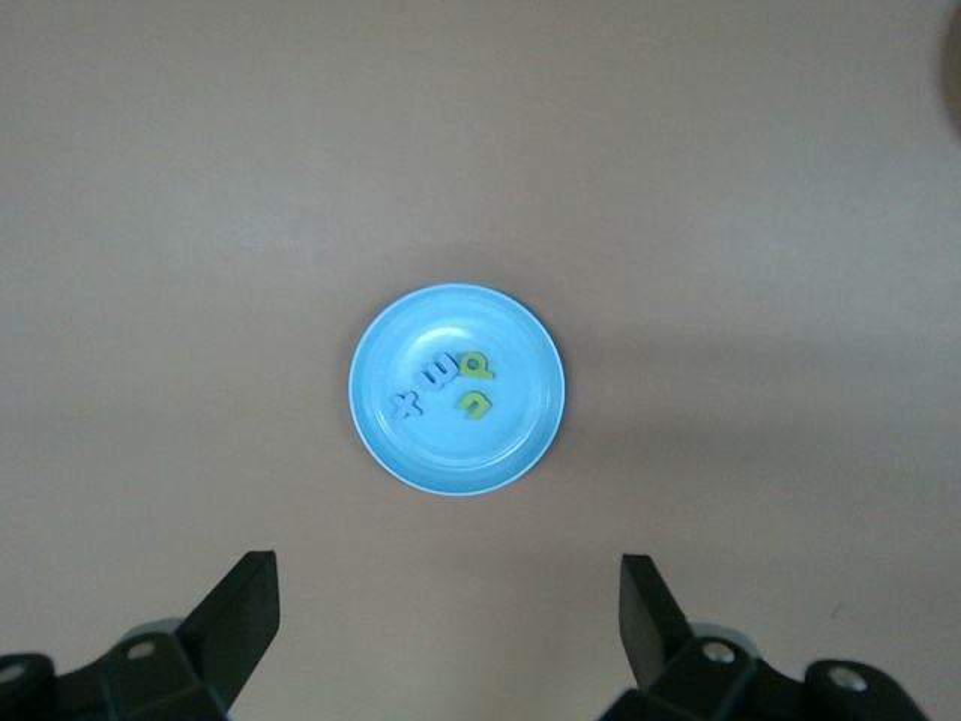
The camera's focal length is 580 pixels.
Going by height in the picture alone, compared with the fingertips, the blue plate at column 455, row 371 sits higher.
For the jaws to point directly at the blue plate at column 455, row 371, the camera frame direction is up.
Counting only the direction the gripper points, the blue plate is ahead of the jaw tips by 39.2 cm.
